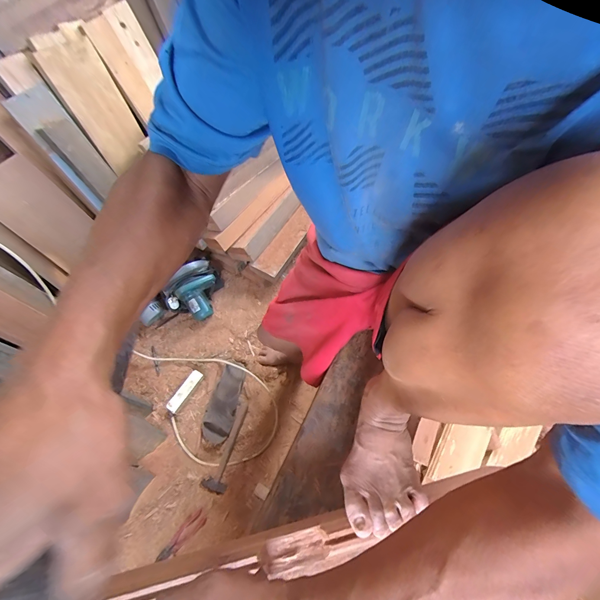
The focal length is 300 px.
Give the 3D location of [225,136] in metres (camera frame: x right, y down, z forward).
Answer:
(-0.062, -0.137, 0.252)

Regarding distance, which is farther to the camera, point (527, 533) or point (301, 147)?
point (301, 147)

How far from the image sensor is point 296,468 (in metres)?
0.49

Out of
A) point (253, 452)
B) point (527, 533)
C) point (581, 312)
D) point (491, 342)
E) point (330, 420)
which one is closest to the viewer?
point (581, 312)

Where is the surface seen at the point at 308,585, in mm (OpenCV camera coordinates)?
(7, 215, 227)

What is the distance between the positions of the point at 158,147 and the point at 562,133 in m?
0.28

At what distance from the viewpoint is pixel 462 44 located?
169 mm

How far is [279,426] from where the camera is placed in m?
1.12

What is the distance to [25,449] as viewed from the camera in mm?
131

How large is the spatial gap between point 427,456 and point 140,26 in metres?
1.93

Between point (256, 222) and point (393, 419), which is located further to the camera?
point (256, 222)

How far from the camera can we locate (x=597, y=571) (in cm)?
19.3

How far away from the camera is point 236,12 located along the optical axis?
0.20 meters

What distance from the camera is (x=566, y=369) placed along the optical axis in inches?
4.97

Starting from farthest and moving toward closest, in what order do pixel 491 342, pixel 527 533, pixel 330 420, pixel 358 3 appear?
pixel 330 420 > pixel 527 533 > pixel 358 3 > pixel 491 342

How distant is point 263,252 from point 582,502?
1215 millimetres

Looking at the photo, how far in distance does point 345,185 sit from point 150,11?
166.1 cm

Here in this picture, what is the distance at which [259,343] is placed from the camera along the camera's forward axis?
4.072 feet

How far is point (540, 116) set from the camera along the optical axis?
0.562ft

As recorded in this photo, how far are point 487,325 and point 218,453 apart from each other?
1113 millimetres

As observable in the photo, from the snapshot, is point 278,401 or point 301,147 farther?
point 278,401

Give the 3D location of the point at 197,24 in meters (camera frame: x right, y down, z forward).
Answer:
(-0.072, -0.194, 0.213)

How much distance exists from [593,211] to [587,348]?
0.05m
